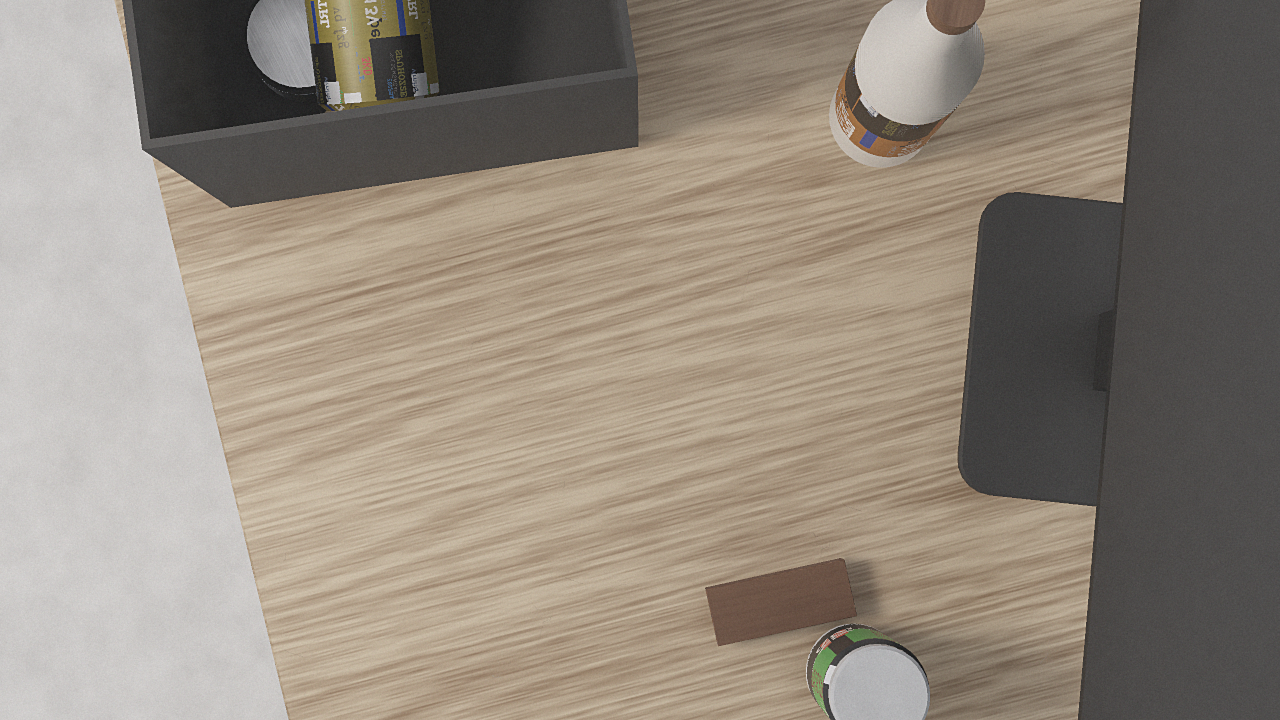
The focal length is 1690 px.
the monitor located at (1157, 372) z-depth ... 103 centimeters
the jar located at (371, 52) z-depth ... 112 centimeters
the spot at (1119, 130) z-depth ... 124 centimeters
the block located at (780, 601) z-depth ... 119 centimeters
